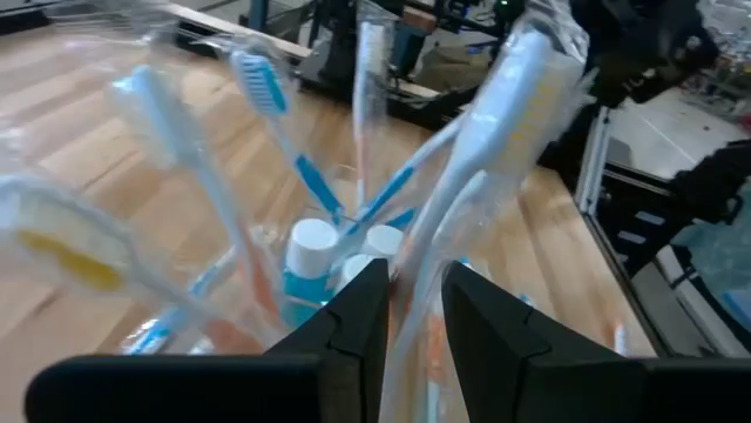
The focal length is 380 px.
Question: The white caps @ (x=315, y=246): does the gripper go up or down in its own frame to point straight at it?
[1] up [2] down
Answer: 2

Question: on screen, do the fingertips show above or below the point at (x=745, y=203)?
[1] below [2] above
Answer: 1

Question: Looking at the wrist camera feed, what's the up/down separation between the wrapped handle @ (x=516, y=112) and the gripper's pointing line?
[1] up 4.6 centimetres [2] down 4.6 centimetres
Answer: 1

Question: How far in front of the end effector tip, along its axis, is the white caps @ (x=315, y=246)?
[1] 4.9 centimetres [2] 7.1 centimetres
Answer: 2

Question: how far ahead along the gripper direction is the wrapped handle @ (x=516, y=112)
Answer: 1.6 centimetres

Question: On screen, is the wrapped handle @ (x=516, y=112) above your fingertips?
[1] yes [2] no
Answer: 1

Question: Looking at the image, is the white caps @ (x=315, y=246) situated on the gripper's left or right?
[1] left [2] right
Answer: 1

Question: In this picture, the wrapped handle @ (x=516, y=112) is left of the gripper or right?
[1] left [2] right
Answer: 2

